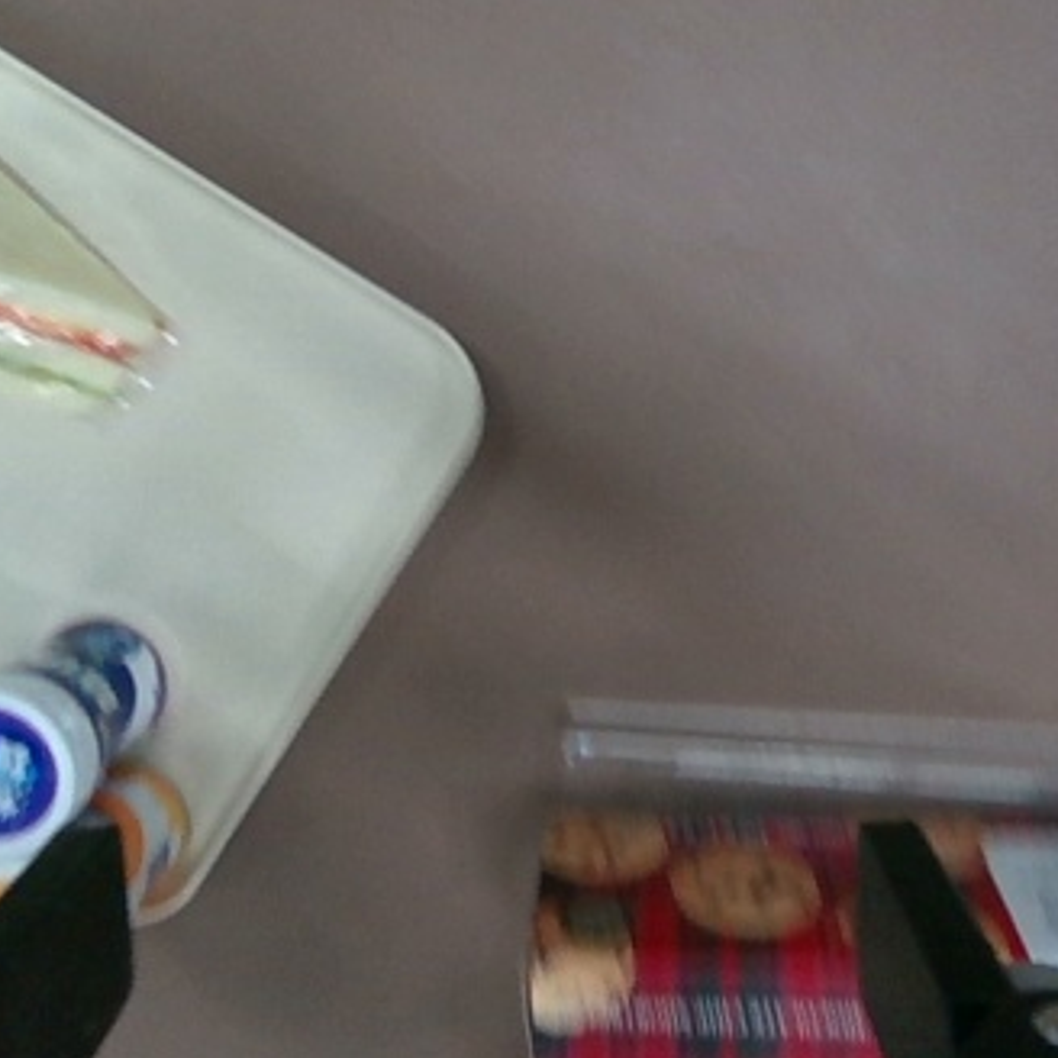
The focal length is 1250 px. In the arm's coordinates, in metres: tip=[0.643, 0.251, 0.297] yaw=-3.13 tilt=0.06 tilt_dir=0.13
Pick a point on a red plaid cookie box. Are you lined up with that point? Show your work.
Red plaid cookie box: at (743, 959)
Where the gripper would land: (612, 442)
Error right in the image ≈ 0.040 m
Error up in the image ≈ -0.135 m
Image right, in the arm's axes = (cos(yaw), sin(yaw)) = (cos(-3.13), sin(-3.13)) = (-1.000, -0.012)
Image up, in the arm's axes = (-sin(yaw), cos(yaw)) = (0.012, -1.000)
Move = error right × image right + error up × image up = 0.040 × (-1.000, -0.012) + (-0.135) × (0.012, -1.000) = (-0.042, 0.135) m
New position = tip + move = (0.643, 0.251) + (-0.042, 0.135) = (0.601, 0.386) m
Length of the move = √((-0.042)² + 0.135²) = 0.141 m
Lined up (within 0.02 m)? 0.141 ≥ 0.02, so no
